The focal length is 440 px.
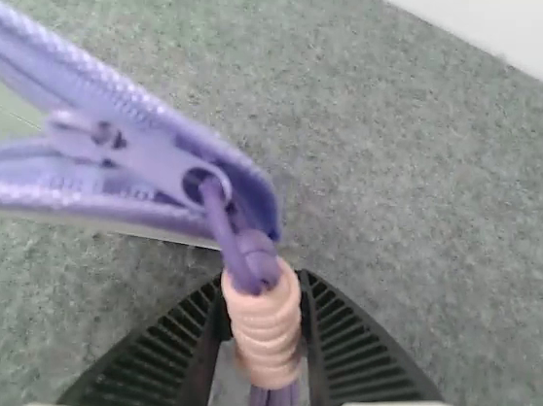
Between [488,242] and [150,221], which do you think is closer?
[150,221]

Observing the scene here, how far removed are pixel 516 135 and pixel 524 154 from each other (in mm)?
17

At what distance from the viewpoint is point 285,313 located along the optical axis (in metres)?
0.110

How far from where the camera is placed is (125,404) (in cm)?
7.9

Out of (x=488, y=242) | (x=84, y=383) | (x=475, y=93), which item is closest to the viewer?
(x=84, y=383)

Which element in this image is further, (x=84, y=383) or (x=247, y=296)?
(x=247, y=296)

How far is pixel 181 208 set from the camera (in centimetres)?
11.1

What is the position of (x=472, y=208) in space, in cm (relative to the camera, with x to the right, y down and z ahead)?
(13.9, 0.4, 30.3)

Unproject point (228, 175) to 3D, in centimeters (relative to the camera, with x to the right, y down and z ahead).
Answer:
(-1.1, -0.7, 10.9)

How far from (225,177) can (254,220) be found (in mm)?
17

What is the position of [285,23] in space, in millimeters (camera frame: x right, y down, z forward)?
(12, -146, 357)

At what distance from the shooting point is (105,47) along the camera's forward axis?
1.060ft

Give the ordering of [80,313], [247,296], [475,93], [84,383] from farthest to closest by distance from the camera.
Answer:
[475,93]
[80,313]
[247,296]
[84,383]

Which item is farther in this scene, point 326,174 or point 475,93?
point 475,93

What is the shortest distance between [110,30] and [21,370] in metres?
0.239

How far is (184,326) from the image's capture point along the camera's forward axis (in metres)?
0.103

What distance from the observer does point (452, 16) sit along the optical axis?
382 millimetres

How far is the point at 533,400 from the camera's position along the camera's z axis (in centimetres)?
25.2

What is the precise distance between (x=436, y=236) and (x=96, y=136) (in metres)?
0.245

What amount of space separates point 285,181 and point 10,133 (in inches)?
7.08

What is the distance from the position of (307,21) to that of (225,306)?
0.302 meters

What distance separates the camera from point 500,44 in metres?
0.375

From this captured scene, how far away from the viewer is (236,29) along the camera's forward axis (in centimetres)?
34.7
